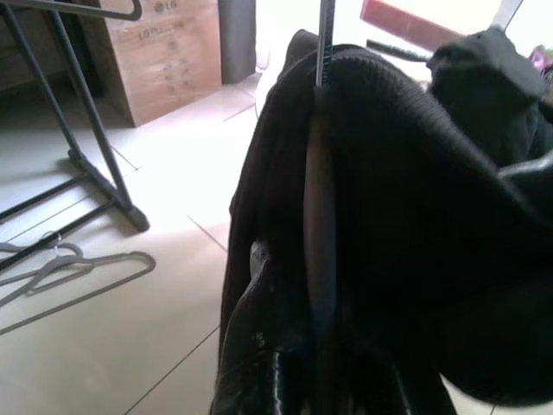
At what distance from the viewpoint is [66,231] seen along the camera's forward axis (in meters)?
0.912

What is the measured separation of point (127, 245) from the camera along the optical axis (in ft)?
3.010

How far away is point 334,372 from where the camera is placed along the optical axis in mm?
63

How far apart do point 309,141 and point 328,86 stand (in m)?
0.015

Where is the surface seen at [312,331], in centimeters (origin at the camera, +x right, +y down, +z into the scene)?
(0.7, 2.3, 6.6)

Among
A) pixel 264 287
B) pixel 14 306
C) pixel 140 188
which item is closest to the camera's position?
pixel 264 287

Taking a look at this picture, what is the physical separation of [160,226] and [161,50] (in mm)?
583

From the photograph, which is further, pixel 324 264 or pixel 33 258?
pixel 33 258

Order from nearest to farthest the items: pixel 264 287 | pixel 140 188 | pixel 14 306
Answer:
1. pixel 264 287
2. pixel 14 306
3. pixel 140 188

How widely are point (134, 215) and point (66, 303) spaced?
260mm

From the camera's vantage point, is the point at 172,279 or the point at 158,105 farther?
the point at 158,105

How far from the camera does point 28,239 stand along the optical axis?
2.959ft

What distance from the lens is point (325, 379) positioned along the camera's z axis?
0.204 ft

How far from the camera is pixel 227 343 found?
6.7 cm

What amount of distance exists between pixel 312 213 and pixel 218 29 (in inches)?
53.02

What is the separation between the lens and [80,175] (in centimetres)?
101.2

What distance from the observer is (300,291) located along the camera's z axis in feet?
0.233

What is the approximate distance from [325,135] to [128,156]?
3.784ft

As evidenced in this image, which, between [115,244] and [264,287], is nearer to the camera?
[264,287]

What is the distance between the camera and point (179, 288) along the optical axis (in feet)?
2.837

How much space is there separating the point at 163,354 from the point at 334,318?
812mm

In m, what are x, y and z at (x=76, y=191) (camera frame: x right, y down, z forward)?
(-0.589, -0.056, 1.011)

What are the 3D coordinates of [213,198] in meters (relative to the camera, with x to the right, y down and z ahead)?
(-0.192, -0.036, 1.044)
